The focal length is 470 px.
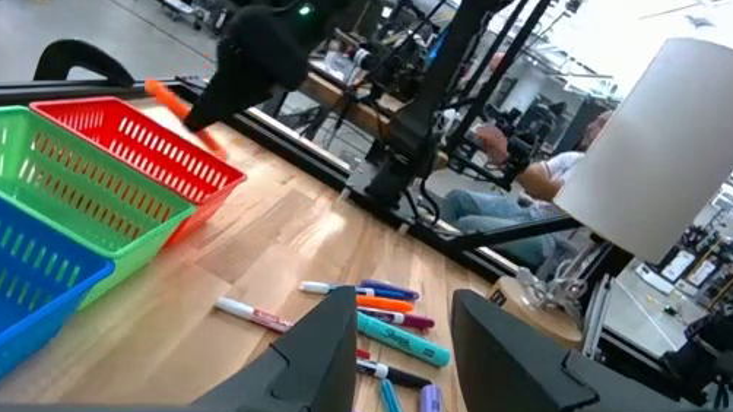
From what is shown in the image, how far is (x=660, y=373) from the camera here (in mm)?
789

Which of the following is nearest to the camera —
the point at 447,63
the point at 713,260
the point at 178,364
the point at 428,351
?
the point at 178,364

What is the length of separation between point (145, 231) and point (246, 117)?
1.508ft

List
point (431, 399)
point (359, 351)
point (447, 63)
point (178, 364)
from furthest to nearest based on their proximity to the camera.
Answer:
point (447, 63), point (359, 351), point (431, 399), point (178, 364)

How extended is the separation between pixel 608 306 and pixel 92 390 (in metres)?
0.730

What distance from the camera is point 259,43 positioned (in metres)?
0.329

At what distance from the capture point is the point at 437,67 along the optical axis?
2.226 ft

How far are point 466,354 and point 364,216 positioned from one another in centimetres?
63.7

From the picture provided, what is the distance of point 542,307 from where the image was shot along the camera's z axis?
687mm

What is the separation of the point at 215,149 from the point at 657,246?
0.591m

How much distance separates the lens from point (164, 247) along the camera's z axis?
39.6 cm

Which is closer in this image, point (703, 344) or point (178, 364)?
point (178, 364)

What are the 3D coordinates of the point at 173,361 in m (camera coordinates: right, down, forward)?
(-0.125, 0.100, 0.300)

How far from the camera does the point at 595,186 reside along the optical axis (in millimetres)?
603

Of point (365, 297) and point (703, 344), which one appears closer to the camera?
point (365, 297)

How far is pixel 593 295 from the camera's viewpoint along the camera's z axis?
0.728 metres

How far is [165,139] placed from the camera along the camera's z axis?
1.542 feet

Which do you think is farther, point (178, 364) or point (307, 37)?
point (307, 37)

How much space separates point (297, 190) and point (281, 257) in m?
0.209

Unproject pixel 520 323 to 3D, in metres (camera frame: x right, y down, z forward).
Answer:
(0.028, 0.021, 0.085)

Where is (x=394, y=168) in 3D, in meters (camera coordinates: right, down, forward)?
(0.045, -0.058, 0.754)

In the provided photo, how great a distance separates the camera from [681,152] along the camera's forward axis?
548mm
